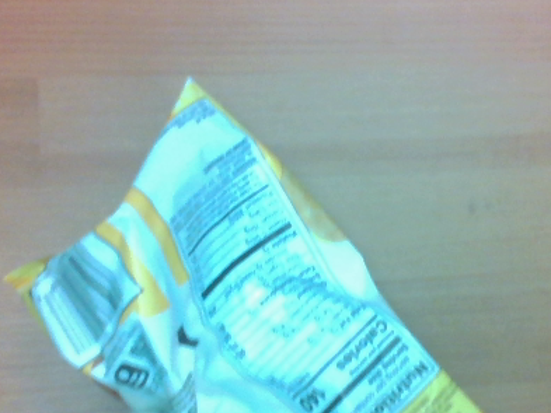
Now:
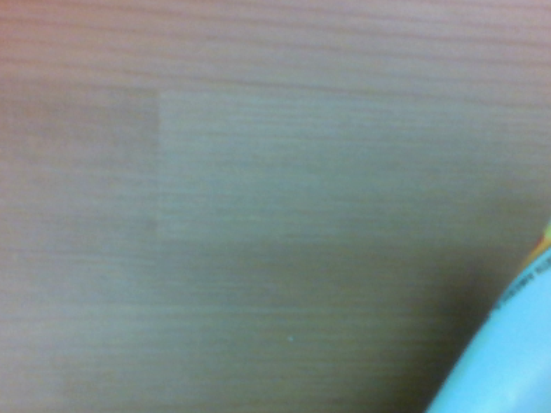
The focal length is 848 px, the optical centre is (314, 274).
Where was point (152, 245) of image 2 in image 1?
[37, 156]
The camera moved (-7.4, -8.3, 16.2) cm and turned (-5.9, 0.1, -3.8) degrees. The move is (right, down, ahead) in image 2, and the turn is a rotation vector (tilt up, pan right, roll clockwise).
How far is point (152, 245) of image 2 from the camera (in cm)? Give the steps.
In image 1: (37, 156)
Lens distortion: small
Corrected for the turn = (37, 156) rotated by (5.9, -0.1, 3.8) degrees = (41, 47)
Parallax in y = 47 - 245 = -198 px
Pixels from centre = 47 - 274 = -227 px
Depth = (focal length * move down - pixels from centre * move ahead) / parallax = (848 * (-8.3) - (-227) * 16.2) / (-198) = (-7038.4 - (-3677.4)) / (-198) = -3361 / (-198) = 17.0 cm
